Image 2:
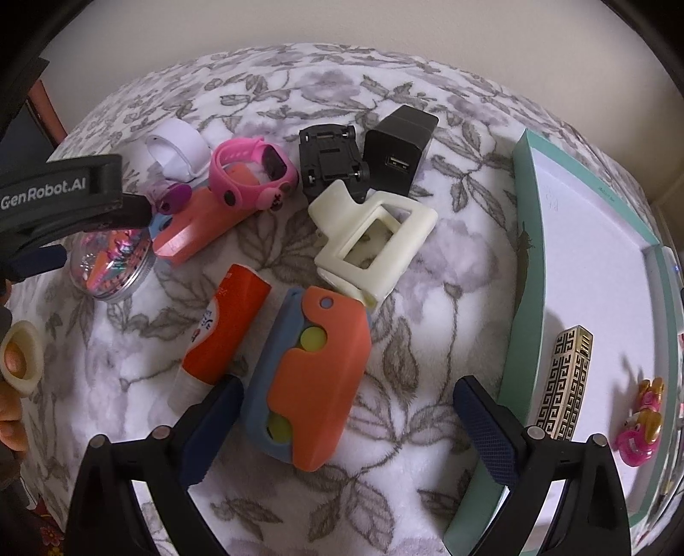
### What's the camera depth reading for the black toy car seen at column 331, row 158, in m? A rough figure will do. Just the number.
0.12

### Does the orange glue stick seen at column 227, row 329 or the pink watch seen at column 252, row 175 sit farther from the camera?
pink watch

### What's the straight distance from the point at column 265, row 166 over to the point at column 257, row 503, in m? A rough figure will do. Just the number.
0.19

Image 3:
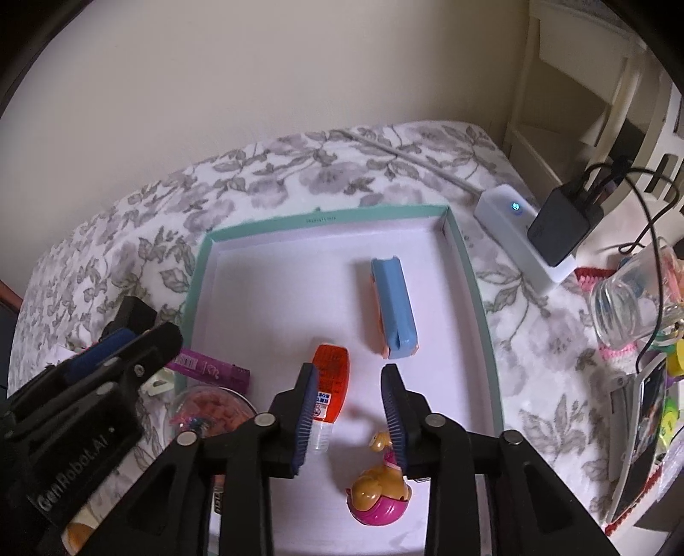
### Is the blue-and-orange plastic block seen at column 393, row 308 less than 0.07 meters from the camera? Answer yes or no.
No

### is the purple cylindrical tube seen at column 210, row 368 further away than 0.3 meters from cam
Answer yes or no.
No

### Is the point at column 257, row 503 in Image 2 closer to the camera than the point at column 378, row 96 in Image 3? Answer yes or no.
Yes

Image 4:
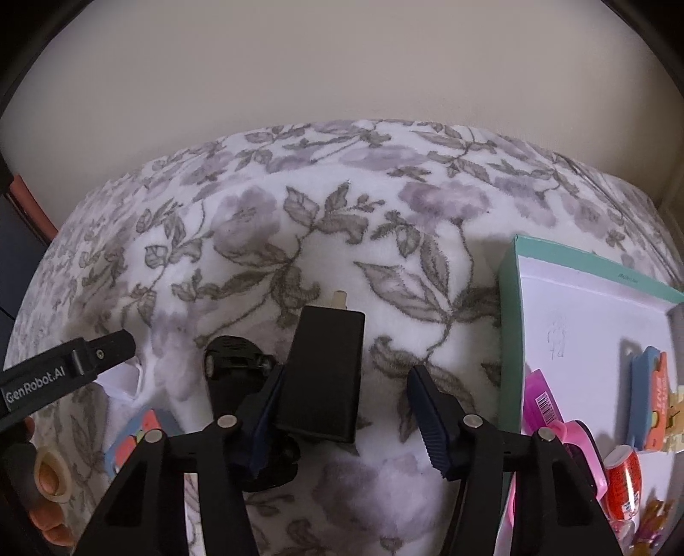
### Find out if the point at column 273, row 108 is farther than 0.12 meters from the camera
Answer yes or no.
Yes

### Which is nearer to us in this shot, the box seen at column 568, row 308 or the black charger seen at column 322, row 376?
black charger

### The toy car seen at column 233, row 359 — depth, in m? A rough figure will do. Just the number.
0.11

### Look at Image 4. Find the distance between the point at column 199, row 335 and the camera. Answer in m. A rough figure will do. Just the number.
0.15

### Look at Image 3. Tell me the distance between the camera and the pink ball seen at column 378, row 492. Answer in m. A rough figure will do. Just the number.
0.12

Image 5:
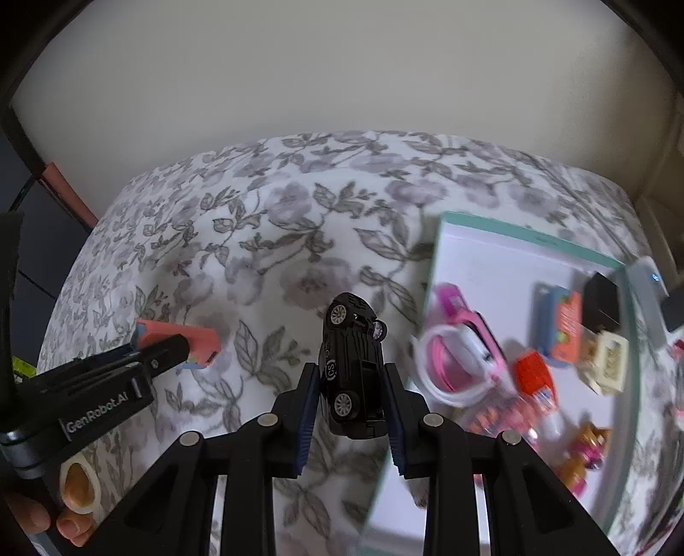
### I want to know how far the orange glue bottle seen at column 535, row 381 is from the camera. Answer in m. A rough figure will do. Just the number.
0.15

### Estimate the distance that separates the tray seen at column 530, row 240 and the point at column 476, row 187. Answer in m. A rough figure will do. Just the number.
0.10

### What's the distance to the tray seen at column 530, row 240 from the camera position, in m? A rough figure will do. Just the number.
0.21

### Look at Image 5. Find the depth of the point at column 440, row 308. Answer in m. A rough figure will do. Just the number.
0.21

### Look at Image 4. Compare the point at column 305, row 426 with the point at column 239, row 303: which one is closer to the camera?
point at column 305, row 426

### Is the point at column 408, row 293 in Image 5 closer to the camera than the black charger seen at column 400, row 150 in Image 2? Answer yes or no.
No

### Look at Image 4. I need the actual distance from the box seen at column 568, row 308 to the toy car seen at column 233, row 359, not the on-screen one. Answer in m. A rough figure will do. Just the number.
0.19

